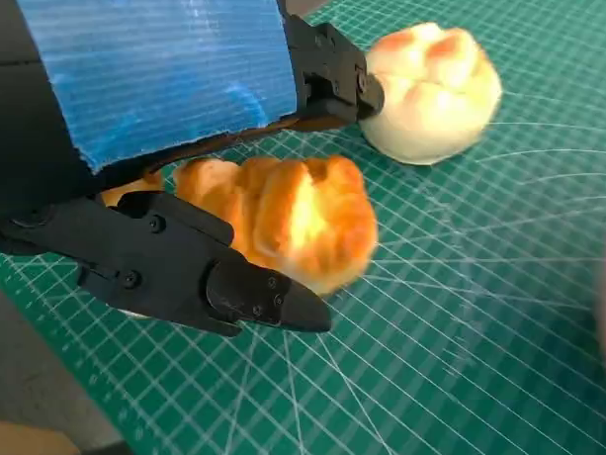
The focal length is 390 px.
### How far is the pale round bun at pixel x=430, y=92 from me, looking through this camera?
17.0 cm

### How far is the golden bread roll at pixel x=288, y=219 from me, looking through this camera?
13.2 cm

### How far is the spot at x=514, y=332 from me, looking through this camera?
14.7 cm

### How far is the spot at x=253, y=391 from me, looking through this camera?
13.8 cm

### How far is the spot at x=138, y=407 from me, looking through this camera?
13.6 cm

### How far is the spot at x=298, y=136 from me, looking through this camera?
21.0 cm

